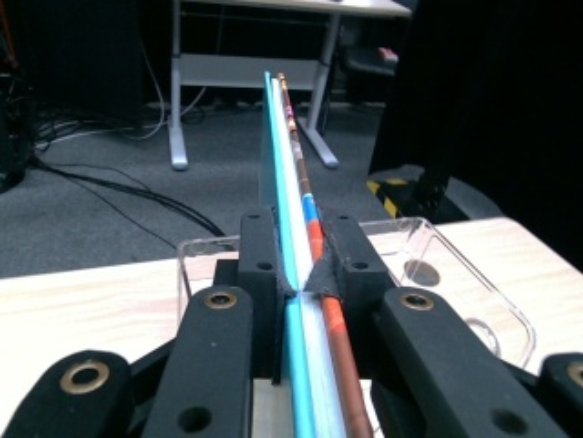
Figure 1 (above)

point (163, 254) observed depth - 1.31 metres
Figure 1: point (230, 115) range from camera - 2.28 metres
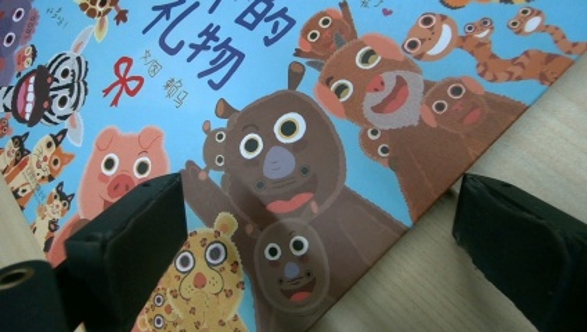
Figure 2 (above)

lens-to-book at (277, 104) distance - 0.12 metres
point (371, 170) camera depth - 0.10 metres
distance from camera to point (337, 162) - 0.11 metres
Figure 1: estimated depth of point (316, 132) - 2.21 metres
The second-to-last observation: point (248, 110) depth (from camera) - 2.39 metres
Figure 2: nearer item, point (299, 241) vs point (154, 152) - point (299, 241)
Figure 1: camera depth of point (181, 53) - 1.77 metres
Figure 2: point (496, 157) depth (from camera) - 0.10 metres
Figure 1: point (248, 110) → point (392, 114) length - 1.10 metres
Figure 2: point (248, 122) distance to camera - 0.12 metres
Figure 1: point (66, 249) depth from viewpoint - 1.24 metres
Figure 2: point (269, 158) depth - 0.11 metres
